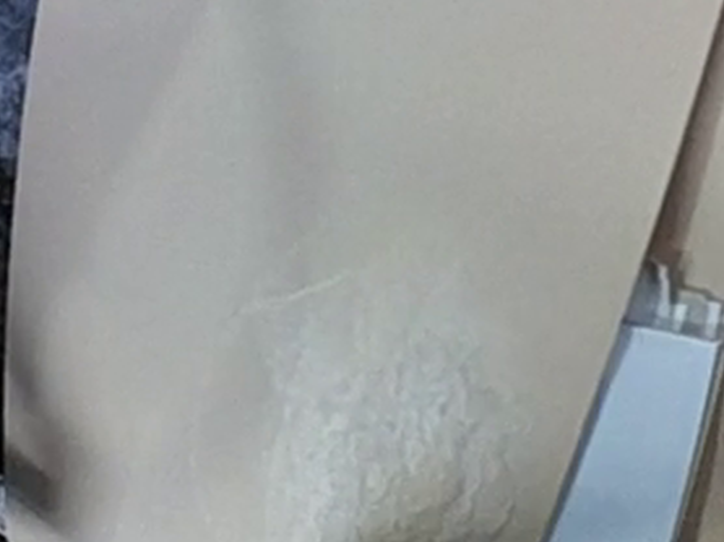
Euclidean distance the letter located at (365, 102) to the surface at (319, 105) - 0.6 cm.
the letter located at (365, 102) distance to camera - 9.7 cm.
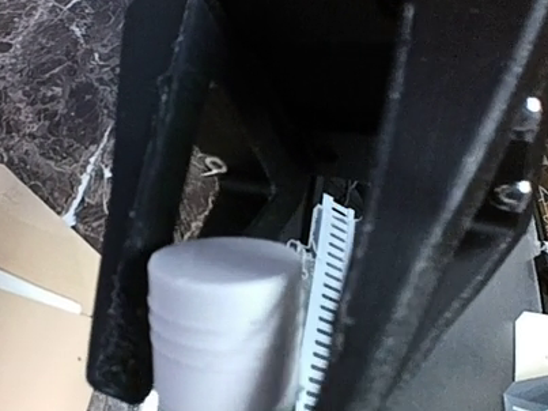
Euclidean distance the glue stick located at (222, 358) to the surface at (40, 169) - 30.0 cm.
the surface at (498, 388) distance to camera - 46.6 cm.
